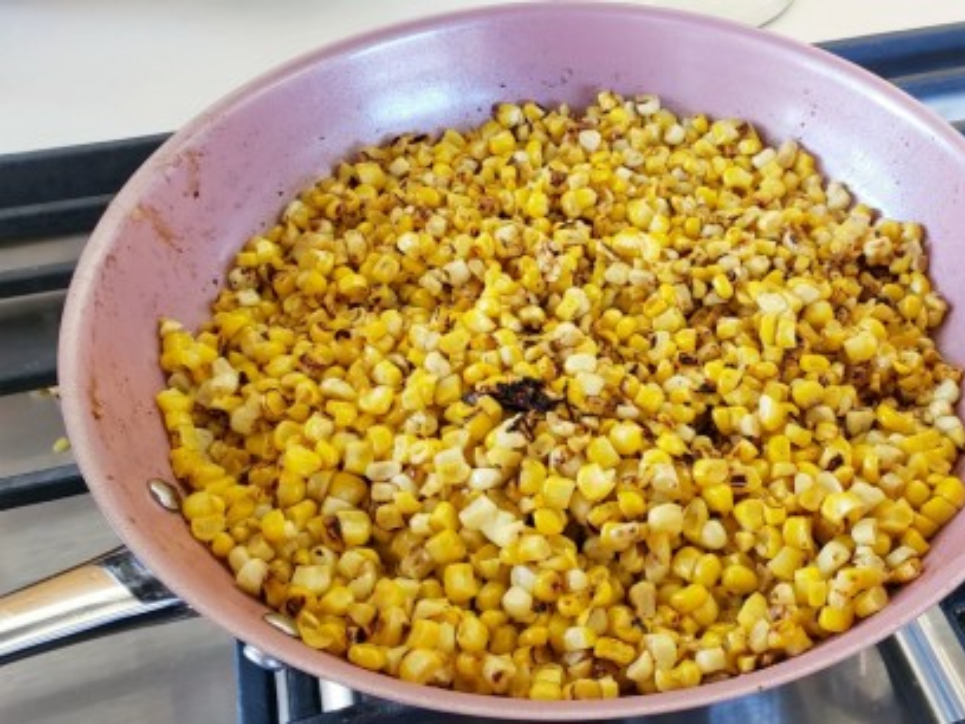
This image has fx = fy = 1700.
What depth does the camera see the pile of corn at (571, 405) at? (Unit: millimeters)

roughly 501 millimeters

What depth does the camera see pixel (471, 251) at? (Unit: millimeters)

roughly 551 millimeters

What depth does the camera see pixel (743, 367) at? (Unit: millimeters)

roughly 519 millimeters

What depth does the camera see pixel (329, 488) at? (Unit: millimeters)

roughly 490 millimeters

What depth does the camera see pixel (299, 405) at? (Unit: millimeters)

roughly 504 millimeters

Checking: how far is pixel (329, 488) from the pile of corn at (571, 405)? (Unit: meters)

roughly 0.074 meters

